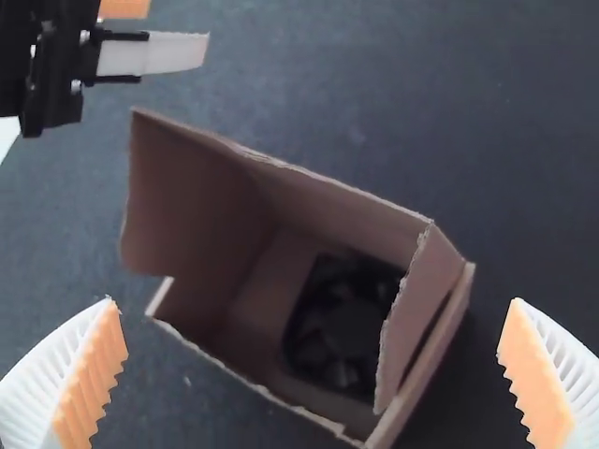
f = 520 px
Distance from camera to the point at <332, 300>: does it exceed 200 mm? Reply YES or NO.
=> YES
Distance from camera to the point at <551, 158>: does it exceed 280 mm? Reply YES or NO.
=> YES
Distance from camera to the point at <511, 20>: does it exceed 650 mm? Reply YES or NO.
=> NO
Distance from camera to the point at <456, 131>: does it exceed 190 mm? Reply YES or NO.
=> YES
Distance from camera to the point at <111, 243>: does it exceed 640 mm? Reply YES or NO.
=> NO
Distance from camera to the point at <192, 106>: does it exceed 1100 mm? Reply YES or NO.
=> NO
